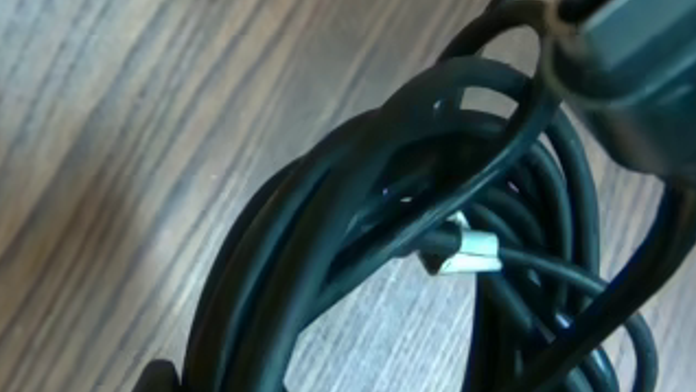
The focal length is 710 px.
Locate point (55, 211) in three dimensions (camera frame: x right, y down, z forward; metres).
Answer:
(-0.078, 0.004, 0.182)

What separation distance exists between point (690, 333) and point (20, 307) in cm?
24.6

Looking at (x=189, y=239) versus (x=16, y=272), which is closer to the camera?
(x=16, y=272)

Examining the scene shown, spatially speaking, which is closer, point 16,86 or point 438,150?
point 438,150

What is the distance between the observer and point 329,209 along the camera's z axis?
8.8 centimetres

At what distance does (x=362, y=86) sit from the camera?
0.727 feet

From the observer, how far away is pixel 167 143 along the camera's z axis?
0.195 meters

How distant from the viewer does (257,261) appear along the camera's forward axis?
3.39 inches

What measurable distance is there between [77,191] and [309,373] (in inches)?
3.58

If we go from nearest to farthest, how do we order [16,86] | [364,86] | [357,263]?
[357,263] < [16,86] < [364,86]

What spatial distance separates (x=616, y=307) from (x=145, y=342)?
126 millimetres

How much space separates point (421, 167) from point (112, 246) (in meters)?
0.114

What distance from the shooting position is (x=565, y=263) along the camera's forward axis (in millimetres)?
133

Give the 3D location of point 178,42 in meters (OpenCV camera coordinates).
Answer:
(-0.048, -0.043, 0.193)

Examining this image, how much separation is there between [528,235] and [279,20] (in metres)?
0.107

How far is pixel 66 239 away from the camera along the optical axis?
184 mm

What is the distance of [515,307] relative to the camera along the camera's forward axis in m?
0.131

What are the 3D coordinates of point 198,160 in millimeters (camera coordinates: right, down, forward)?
(-43, -10, 199)

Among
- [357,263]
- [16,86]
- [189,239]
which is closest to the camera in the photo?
[357,263]

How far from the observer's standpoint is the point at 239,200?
0.677 feet

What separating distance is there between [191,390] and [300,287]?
0.67 inches

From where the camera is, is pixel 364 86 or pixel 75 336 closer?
pixel 75 336

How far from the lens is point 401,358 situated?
0.782 feet
